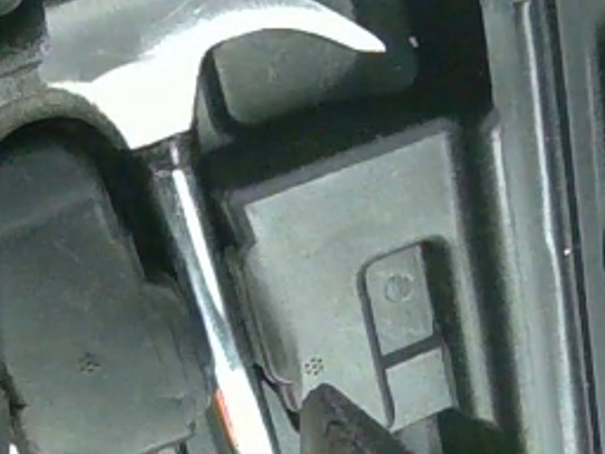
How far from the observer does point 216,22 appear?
5.31 inches

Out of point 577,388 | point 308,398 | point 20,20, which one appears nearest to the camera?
point 20,20

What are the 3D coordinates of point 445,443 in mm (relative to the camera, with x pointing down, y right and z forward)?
(43, 28, 186)

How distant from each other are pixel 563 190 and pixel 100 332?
0.080 metres

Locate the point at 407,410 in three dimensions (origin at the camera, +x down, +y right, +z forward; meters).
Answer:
(0.034, 0.019, 0.173)

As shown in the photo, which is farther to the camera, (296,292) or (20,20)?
(296,292)

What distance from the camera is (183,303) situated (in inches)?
5.72

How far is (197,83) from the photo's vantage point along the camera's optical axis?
0.450 feet

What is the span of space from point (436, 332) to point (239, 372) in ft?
0.122

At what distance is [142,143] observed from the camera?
0.446 ft

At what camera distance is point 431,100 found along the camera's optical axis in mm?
156

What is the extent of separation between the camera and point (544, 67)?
152mm

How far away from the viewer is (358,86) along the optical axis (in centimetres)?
15.6

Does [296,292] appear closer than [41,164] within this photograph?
No

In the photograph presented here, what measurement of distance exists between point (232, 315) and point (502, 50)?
59 mm

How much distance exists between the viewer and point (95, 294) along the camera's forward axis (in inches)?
5.44

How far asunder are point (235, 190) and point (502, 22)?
0.048 metres

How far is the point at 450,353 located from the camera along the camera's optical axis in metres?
0.172

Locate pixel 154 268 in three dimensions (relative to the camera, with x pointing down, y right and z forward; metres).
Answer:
(0.007, -0.024, 0.145)

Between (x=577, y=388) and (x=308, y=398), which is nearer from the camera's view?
(x=308, y=398)

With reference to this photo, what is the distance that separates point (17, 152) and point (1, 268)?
1.7 cm

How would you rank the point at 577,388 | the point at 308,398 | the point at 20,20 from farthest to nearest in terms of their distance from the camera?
the point at 577,388 > the point at 308,398 > the point at 20,20
